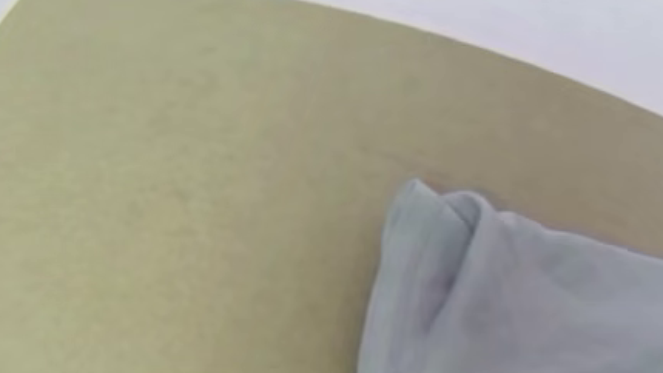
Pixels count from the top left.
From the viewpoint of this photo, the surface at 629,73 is 0.411 meters away.
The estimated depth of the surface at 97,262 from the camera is 0.239 meters.
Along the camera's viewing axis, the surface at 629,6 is 0.362 meters out.
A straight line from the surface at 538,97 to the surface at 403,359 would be 0.243 meters long.
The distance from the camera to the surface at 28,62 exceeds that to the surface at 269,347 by 0.075 meters.
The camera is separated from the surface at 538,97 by 0.383 meters.
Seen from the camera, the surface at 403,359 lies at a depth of 0.239 meters.
